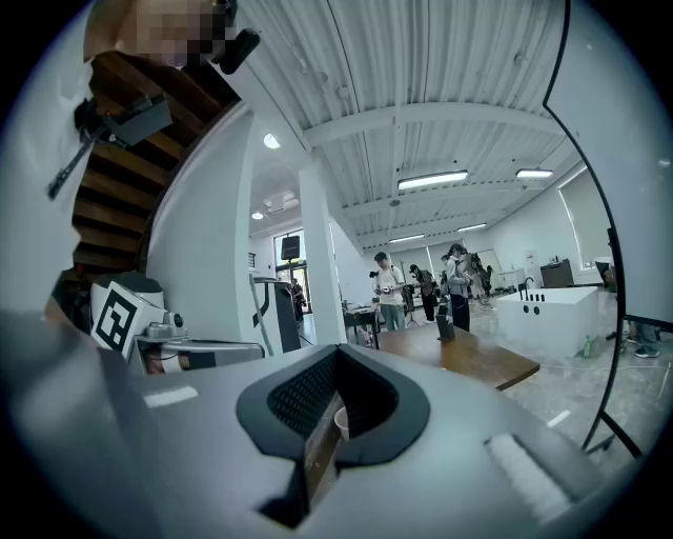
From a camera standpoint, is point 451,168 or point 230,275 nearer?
point 230,275

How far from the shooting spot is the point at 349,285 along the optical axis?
4737 mm

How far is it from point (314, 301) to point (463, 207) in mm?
4553

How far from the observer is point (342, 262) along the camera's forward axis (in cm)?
484.1

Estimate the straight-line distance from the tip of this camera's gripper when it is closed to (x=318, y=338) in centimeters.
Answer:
147.1

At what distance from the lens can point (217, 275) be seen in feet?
2.366

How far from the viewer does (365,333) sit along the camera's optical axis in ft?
7.001

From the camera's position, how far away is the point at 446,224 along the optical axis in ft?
13.083

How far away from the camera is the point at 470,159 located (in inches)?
73.05

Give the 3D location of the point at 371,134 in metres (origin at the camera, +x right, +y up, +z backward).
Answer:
(0.409, 1.629, -1.603)

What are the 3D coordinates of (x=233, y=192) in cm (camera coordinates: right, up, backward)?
(-61.5, 43.5, -78.2)

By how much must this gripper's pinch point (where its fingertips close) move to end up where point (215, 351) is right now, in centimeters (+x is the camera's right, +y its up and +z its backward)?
(-11.3, -3.0, -1.3)

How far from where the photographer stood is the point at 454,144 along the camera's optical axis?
1635 mm

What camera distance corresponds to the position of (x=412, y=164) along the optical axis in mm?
2117

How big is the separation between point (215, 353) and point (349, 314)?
1.907 meters

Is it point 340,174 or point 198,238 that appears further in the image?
point 340,174

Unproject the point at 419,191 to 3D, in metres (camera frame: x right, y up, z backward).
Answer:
(1.631, 1.520, -2.836)

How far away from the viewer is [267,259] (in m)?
5.691

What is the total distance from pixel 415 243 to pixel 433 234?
599mm

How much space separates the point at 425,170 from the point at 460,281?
1.875 meters

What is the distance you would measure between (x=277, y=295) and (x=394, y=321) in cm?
198.1

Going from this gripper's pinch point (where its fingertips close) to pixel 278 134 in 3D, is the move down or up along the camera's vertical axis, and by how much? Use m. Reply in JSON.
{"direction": "up", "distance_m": 1.295}

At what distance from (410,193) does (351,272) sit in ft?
8.897

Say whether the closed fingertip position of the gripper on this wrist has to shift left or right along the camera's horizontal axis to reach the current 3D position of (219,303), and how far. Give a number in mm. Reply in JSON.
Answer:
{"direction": "left", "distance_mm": 612}

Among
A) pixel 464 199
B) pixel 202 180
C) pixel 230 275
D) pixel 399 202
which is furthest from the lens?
pixel 464 199

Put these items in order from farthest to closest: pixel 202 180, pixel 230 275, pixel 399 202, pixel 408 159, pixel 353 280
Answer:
pixel 353 280
pixel 399 202
pixel 408 159
pixel 202 180
pixel 230 275
